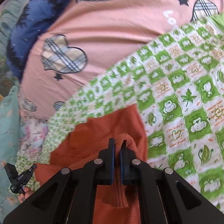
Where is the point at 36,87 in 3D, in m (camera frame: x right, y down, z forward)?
(-0.406, -0.130, 0.448)

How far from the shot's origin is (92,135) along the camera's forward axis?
29.2 centimetres

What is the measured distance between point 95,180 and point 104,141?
186 mm

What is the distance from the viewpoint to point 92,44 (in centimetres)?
29.4

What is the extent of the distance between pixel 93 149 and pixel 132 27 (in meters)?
0.367

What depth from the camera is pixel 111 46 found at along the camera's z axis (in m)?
0.299

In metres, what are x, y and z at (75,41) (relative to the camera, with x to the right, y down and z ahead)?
(-0.128, -0.242, 0.285)

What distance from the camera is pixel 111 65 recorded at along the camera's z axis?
0.345 metres

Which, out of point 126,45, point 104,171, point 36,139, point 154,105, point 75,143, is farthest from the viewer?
point 36,139

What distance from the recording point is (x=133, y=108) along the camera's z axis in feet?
0.678

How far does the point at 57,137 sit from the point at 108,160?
50.5 cm

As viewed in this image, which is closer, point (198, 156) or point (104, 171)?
point (104, 171)

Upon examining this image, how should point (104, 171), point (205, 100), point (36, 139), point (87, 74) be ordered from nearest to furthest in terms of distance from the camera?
point (104, 171)
point (205, 100)
point (87, 74)
point (36, 139)

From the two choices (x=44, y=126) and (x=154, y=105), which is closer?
(x=154, y=105)

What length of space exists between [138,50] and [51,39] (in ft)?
1.052

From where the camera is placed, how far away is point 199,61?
14.3 cm

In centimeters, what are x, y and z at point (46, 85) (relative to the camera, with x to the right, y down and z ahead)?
(-32.2, -13.1, 43.4)

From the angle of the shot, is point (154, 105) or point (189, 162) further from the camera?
point (154, 105)

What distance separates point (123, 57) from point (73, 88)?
0.259m

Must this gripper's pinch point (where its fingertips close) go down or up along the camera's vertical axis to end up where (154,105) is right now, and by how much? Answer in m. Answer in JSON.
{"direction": "up", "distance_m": 0.051}

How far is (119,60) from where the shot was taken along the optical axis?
1.063 ft

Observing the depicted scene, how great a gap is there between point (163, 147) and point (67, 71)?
0.401 m

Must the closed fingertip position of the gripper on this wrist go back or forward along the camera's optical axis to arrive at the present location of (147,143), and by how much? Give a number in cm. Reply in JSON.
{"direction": "forward", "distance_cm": 4.7}

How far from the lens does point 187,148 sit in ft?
0.387

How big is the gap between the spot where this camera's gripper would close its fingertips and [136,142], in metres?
0.058

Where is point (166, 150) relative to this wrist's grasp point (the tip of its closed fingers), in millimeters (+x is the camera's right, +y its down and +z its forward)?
(81, 23, 14)

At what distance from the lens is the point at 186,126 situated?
13.4 cm
